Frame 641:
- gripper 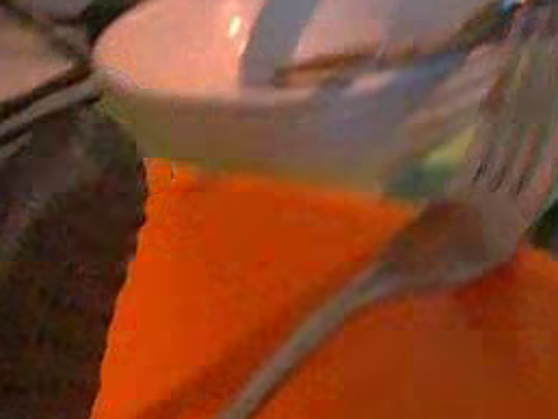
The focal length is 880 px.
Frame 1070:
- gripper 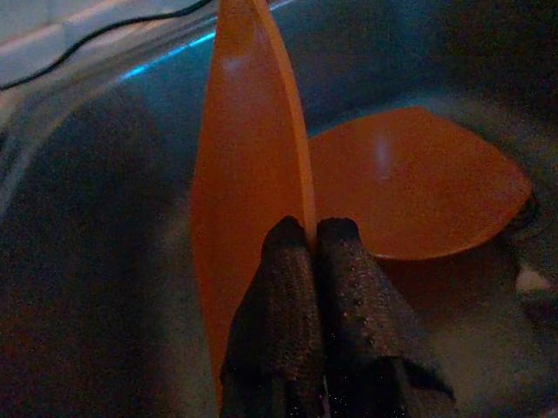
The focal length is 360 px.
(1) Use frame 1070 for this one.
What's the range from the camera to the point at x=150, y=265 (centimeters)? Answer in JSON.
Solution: {"estimate_cm": 34.8}
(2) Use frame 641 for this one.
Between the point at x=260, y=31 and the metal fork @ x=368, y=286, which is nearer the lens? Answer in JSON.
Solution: {"estimate": "metal fork @ x=368, y=286"}
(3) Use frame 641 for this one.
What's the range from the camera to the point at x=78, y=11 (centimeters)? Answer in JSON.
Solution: {"estimate_cm": 57.4}
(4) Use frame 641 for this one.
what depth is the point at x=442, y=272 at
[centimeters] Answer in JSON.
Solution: {"estimate_cm": 16.3}
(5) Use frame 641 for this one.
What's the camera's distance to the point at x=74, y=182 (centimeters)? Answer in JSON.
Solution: {"estimate_cm": 8.6}
